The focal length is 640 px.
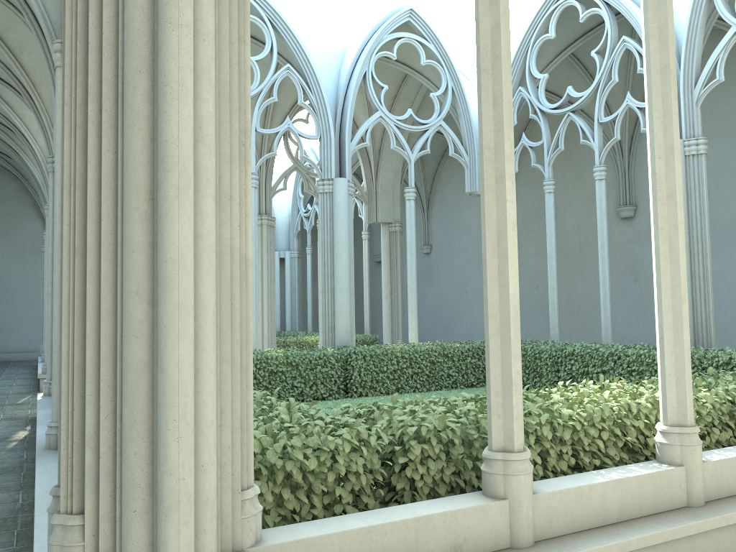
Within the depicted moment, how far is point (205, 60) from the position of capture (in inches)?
94.1

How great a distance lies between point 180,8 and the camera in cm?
227

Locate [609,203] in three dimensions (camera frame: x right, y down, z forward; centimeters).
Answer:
(623, -188, 1641)

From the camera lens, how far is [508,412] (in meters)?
3.13

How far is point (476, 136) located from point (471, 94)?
1.26m

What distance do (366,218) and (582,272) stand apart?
6.06 m

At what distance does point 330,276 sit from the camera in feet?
39.2

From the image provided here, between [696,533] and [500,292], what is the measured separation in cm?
168

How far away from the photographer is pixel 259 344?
15.9 m

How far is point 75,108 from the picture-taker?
234 centimetres

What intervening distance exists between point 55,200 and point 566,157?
1487 cm

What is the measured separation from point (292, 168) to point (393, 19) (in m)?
5.22

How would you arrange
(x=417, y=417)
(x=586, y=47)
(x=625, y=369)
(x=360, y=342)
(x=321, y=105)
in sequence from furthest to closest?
(x=360, y=342), (x=586, y=47), (x=321, y=105), (x=625, y=369), (x=417, y=417)

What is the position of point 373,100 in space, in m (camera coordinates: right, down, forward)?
(0.11, -3.46, 12.61)

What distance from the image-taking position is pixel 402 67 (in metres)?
14.7

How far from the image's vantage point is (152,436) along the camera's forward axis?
2.21 metres

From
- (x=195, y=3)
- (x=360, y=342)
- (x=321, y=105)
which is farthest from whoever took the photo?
(x=360, y=342)

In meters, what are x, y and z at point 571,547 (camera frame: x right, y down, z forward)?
(0.97, 1.30, 3.04)

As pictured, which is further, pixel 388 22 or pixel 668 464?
pixel 388 22

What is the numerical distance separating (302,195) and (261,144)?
29.4 ft

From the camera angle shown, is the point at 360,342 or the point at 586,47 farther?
the point at 360,342

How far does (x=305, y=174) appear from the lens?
17.0 metres
